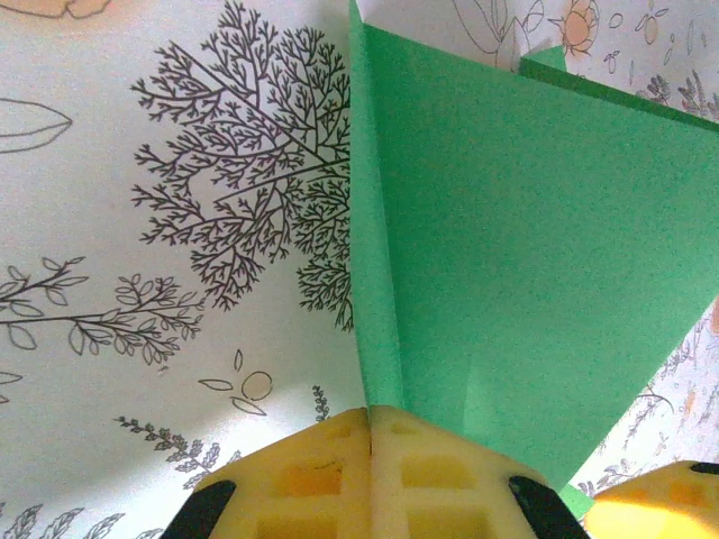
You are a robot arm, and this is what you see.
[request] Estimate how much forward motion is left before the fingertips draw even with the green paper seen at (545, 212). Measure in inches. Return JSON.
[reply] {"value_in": 1.5}
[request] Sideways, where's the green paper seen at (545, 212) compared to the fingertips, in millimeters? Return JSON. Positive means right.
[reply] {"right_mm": 45}
